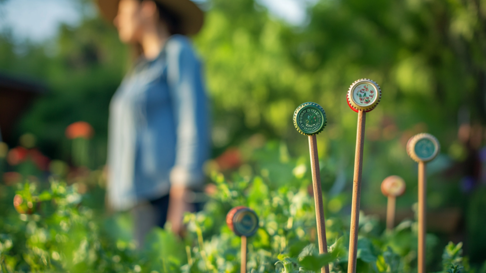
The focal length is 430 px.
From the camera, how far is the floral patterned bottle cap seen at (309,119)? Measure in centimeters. 40.6 cm
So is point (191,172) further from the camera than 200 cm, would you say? no
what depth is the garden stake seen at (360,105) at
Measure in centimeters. 39.4 cm
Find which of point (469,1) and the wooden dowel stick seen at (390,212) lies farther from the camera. point (469,1)
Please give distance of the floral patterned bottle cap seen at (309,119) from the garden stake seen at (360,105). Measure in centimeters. 4.8 cm
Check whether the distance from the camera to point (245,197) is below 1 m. yes
